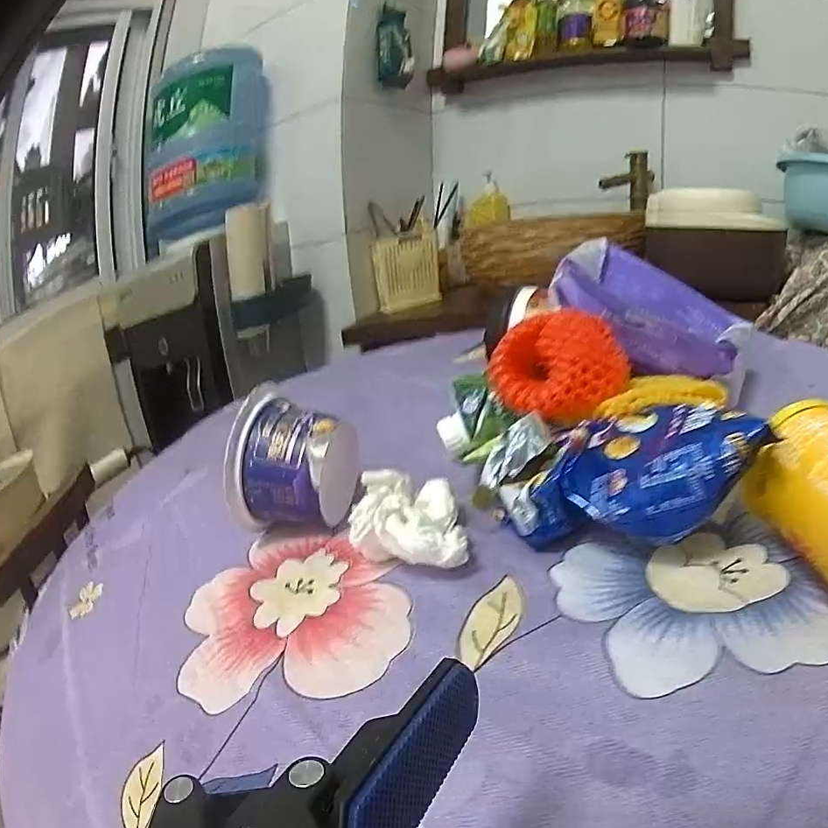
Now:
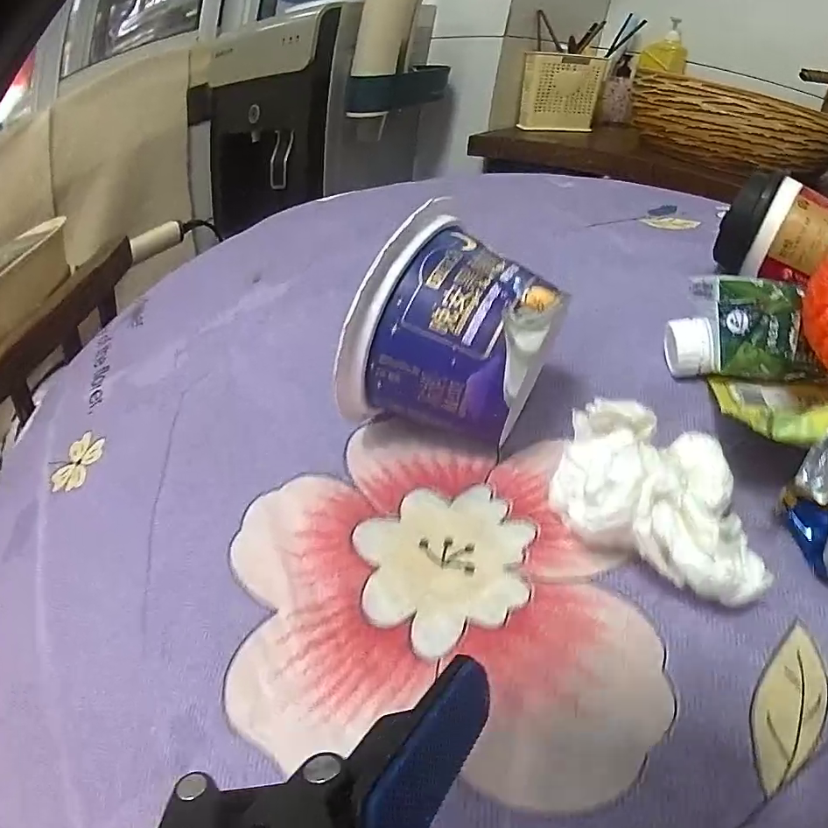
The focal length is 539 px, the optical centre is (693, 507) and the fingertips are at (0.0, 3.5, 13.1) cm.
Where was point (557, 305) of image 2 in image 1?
[336, 427]
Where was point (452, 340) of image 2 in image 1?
[280, 462]
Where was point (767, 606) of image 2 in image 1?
[485, 569]
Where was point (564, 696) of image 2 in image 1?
[349, 638]
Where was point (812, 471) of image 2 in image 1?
[489, 471]
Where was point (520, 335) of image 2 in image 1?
[315, 449]
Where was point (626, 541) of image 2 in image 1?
[377, 543]
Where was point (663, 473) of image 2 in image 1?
[392, 499]
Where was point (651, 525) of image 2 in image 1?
[382, 527]
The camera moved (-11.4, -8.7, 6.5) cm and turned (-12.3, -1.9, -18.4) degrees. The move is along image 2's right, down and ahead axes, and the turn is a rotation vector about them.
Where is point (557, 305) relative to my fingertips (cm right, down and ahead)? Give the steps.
Match in image 1: (336, 427)
Lens distortion: too large to triangulate
Estimated depth ≈ 16.8 cm
Right of the camera ≈ -4.6 cm
Down from the camera ≈ -6.8 cm
Offset = (right, down, depth) - fingertips = (-4.6, -6.8, 16.8) - (0.0, 3.5, 13.1) = (-4.6, -10.3, 3.7) cm
Between the fingers? no
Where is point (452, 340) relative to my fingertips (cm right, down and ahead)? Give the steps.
Match in image 1: (280, 462)
Lens distortion: too large to triangulate
Estimated depth ≈ 15.1 cm
Right of the camera ≈ -7.6 cm
Down from the camera ≈ -5.3 cm
Offset = (right, down, depth) - fingertips = (-7.6, -5.3, 15.1) - (0.0, 3.5, 13.1) = (-7.6, -8.8, 2.0) cm
Between the fingers? no
